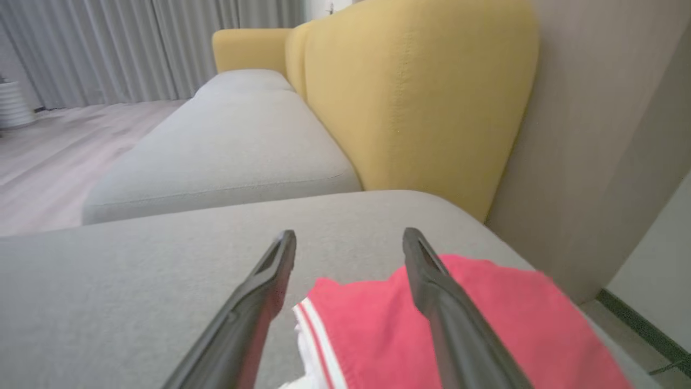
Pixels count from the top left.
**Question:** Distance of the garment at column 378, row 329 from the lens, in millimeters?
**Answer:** That's 159 millimeters.

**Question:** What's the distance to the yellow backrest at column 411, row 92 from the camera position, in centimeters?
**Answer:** 45.8 centimeters, roughly.

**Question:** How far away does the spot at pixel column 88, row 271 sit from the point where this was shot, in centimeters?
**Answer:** I'd estimate 25.3 centimeters.

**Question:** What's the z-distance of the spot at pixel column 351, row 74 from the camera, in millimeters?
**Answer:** Around 631 millimeters.

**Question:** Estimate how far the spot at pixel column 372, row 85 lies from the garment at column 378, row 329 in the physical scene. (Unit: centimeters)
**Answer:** Approximately 48.6 centimeters.

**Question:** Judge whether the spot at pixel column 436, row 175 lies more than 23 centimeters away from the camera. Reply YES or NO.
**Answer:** YES.

